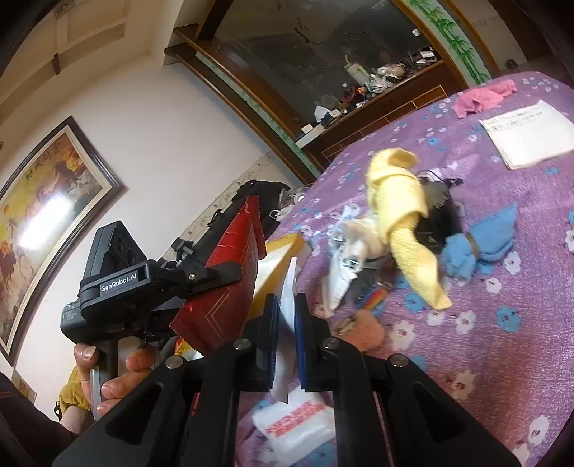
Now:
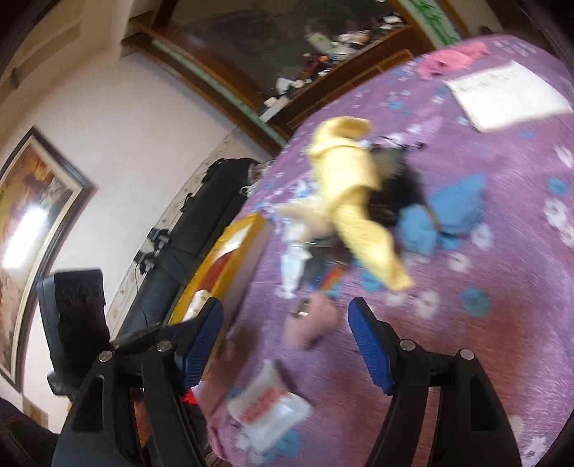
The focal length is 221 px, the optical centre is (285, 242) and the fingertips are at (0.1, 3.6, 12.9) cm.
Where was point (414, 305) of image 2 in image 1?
[453, 324]
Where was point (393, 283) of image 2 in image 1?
[436, 304]
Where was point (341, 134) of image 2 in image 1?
[394, 163]
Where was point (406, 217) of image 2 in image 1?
[449, 244]
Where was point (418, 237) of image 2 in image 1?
[459, 262]
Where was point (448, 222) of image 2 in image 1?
[486, 250]
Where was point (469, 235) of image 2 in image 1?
[501, 262]
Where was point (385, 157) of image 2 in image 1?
[431, 189]
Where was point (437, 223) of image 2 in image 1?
[476, 250]
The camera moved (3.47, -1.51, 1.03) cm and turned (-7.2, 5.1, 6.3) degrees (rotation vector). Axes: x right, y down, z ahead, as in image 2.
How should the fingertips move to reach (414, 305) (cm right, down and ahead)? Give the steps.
Match in image 1: (453, 324)
Lens distortion: too large to triangulate
Depth by eye ≈ 13.9 cm
Right of the camera ≈ 9.6 cm
Down from the camera ≈ 4.7 cm
From the fingertips = (right, down, depth) − fingertips = (9.6, 4.7, 13.9) − (0.1, 3.6, 12.9) = (9.5, 1.1, 1.0) cm
Between the fingers? no
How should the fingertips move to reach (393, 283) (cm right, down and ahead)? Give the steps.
Match in image 1: (436, 304)
Lens distortion: too large to triangulate
Depth by eye ≈ 15.1 cm
Right of the camera ≈ 8.1 cm
Down from the camera ≈ 3.2 cm
From the fingertips = (right, down, depth) − fingertips = (8.1, 3.2, 15.1) − (0.1, 3.6, 12.9) = (8.0, -0.4, 2.2) cm
Between the fingers? no
